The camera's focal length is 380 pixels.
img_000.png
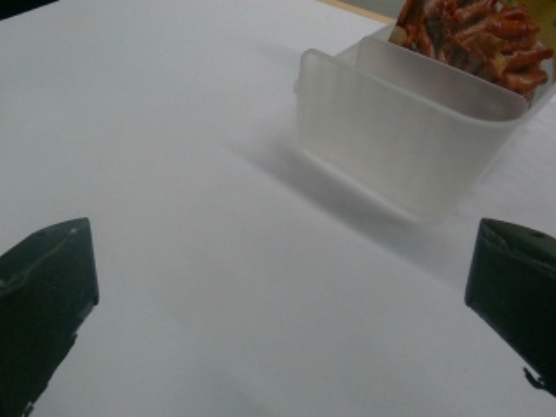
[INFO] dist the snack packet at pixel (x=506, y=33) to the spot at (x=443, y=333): 0.198 meters
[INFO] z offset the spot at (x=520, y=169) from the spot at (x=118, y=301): 0.085 meters
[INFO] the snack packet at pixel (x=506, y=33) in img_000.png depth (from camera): 0.261 meters
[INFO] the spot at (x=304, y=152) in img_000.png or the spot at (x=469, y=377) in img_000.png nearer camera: The spot at (x=469, y=377) in img_000.png
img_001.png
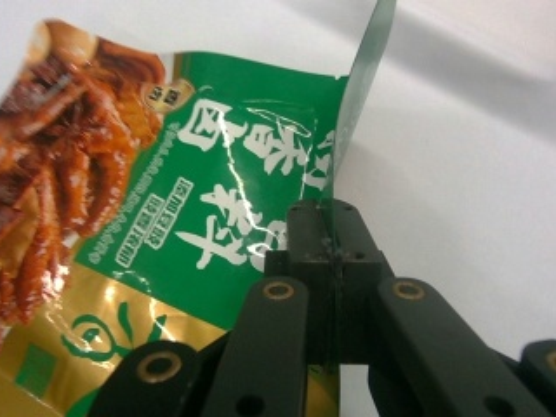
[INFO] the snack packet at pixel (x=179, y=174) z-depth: 0.149 meters
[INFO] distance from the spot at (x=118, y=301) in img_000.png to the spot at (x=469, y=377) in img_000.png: 0.201 meters
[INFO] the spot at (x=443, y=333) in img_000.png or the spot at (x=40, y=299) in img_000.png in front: The spot at (x=40, y=299) in img_000.png
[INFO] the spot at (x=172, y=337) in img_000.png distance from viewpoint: 0.211 meters
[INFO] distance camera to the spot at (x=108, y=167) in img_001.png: 0.153 meters
